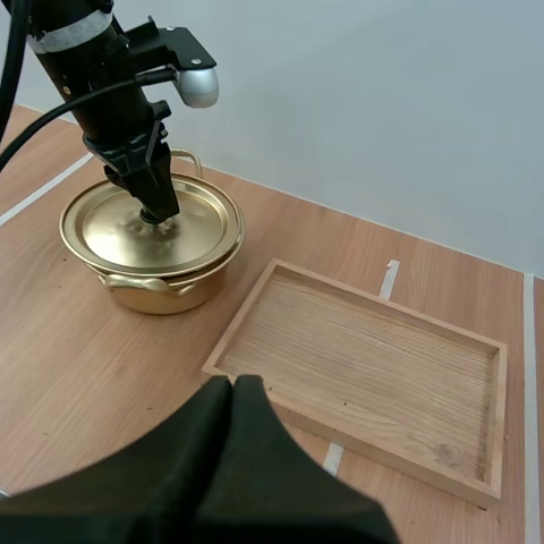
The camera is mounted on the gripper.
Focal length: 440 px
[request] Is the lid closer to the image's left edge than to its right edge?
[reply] Yes
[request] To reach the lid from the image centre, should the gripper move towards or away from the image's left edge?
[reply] Towards
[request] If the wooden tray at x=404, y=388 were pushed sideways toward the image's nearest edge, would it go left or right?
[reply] Right
